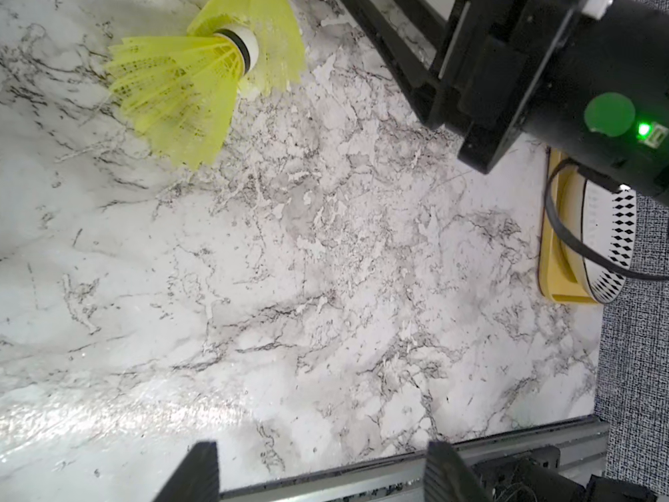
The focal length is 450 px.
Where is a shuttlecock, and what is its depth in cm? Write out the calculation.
Location: (174, 77)
Opposite edges: (111, 55), (234, 104)
Size in the image = √((234 - 111)² + (104 - 55)²) = 132 px
Actual size ≈ 6.5 cm
Distance from the camera = focal length · actual size / size in the image = 450 · 6.5 / 132 = 22.2 cm
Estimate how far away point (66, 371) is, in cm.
21.6
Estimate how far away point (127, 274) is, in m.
0.233
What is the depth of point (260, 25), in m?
0.238
